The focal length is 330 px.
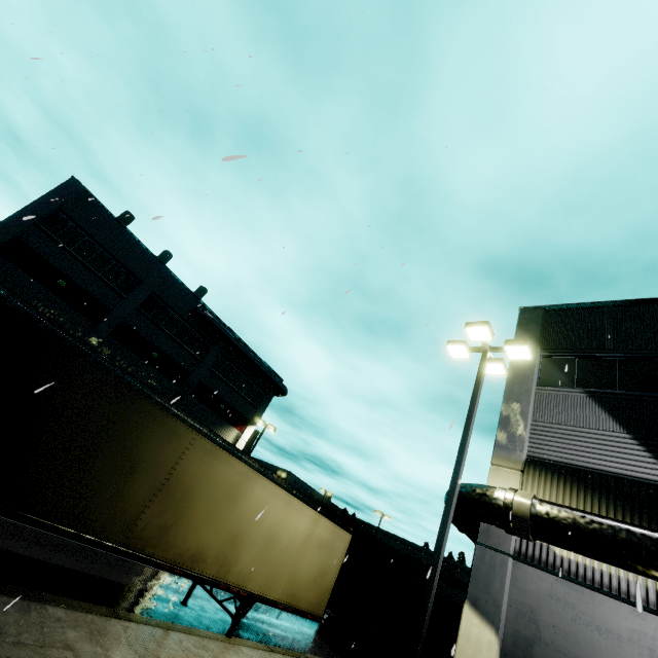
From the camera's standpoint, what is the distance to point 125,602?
802 centimetres

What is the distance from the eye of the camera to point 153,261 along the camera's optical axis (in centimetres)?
2720

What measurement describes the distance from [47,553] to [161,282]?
22.5 m

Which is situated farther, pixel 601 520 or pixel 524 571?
pixel 524 571

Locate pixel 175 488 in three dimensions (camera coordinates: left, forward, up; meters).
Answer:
(3.46, 7.41, -3.60)

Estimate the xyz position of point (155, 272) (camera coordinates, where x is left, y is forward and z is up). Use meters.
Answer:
(14.27, 27.09, 4.61)

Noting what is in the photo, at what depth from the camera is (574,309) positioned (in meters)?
13.8

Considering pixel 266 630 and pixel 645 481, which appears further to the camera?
pixel 266 630

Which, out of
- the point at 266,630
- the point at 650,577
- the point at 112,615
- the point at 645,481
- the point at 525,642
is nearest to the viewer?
the point at 112,615

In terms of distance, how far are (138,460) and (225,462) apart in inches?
82.8

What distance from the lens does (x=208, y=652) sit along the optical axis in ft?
23.7

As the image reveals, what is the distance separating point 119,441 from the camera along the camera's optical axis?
21.8 feet

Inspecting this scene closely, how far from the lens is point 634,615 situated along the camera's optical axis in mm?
7703

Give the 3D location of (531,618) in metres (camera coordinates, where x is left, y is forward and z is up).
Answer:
(-5.25, 8.55, -7.52)

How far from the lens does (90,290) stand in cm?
2395

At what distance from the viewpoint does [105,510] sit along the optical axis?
21.1 ft

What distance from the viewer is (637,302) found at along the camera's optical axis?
12.5 meters

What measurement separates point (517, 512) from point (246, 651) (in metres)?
7.88

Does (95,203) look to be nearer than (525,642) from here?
No

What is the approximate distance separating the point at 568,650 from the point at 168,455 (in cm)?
1052

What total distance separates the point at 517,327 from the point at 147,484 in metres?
14.7

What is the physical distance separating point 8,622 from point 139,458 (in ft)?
8.90

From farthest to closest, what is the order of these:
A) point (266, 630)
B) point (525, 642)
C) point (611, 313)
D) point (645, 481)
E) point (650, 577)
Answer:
1. point (611, 313)
2. point (266, 630)
3. point (645, 481)
4. point (525, 642)
5. point (650, 577)
